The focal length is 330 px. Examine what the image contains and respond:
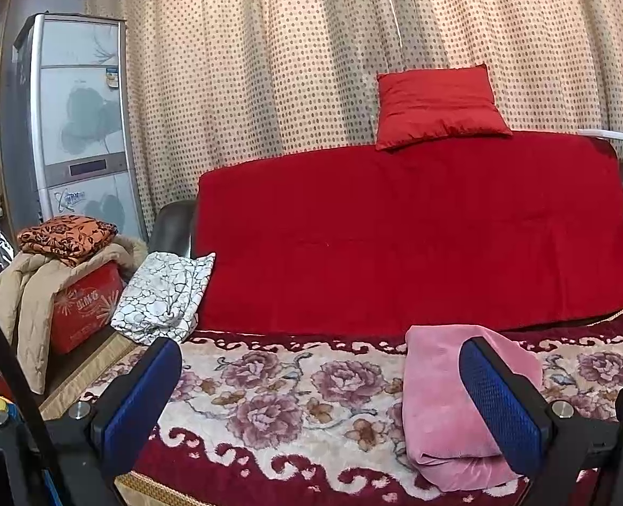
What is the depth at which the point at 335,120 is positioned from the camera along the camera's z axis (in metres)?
1.113

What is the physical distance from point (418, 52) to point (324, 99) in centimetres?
40.0

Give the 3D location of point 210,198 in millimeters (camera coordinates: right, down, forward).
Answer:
(-351, -186, 1091)

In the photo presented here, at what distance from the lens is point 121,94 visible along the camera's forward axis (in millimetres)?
1185

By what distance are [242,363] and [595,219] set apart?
0.983 meters

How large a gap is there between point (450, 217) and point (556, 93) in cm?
67.6

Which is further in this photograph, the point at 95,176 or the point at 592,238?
the point at 95,176

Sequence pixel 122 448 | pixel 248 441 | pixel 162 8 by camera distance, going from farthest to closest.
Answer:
pixel 162 8, pixel 248 441, pixel 122 448

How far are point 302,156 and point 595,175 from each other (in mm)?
915

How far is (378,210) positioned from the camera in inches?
34.08

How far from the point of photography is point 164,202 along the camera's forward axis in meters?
1.380

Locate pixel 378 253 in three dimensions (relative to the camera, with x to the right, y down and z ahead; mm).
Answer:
(174, 2, 836)

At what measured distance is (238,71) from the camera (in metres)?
1.123

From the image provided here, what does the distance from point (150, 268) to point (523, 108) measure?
1408mm

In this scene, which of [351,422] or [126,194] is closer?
[351,422]

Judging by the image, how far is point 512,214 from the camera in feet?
2.380

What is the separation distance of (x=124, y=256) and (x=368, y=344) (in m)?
0.754

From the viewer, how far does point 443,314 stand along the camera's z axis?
72.9 cm

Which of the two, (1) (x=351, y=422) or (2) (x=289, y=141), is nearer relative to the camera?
(1) (x=351, y=422)

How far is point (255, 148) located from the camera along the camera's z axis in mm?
1216

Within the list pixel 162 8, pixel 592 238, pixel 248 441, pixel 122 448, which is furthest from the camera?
pixel 162 8

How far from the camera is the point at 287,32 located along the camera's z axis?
3.360ft

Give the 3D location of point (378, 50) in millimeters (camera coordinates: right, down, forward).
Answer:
(246, -745, 1024)
